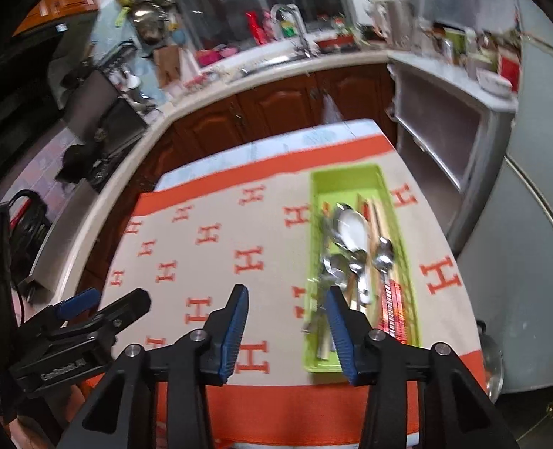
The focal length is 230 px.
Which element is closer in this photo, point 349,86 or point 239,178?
point 239,178

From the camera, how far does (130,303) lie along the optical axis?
128 mm

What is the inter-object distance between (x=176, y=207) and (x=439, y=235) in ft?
1.782

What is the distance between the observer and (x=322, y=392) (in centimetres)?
19.7

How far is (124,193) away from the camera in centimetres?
64.2

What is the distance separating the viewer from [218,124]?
1017 mm

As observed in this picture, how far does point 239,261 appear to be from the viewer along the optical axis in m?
0.352

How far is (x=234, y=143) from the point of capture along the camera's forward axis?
110.0cm

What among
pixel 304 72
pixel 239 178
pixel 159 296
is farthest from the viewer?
pixel 304 72

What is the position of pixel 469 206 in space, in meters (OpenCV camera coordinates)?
(0.635, -0.072, 0.544)

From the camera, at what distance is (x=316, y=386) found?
203mm

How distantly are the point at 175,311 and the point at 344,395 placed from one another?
0.281 meters

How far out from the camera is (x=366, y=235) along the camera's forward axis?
284mm

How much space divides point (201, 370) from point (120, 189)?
752mm

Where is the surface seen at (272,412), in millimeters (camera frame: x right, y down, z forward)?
(-8, 215, 194)

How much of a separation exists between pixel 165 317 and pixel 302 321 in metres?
0.228

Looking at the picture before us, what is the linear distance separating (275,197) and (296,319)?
0.232 m

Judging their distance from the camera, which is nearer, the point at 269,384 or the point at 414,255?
the point at 269,384

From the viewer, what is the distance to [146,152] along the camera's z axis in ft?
2.507

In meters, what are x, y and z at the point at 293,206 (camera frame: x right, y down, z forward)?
(0.030, -0.030, 0.392)

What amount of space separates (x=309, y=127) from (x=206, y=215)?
0.809 meters

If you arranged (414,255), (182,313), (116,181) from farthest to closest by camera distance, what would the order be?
(116,181) → (182,313) → (414,255)

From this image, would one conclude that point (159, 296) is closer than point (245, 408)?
No
